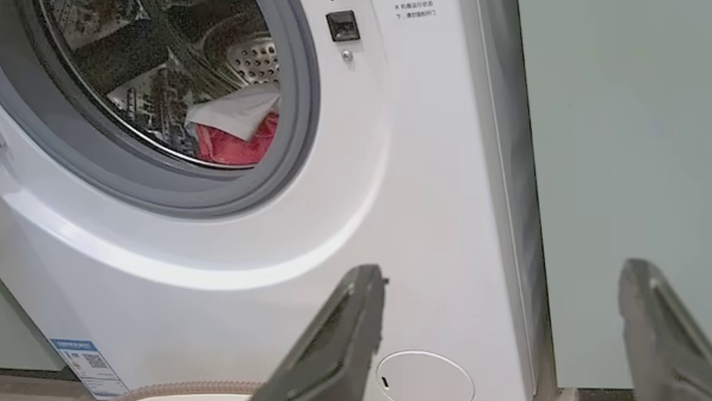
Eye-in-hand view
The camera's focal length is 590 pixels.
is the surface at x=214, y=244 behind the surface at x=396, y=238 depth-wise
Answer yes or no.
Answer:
yes
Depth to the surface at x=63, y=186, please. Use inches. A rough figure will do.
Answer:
26
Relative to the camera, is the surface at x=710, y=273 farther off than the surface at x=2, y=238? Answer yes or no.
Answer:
no
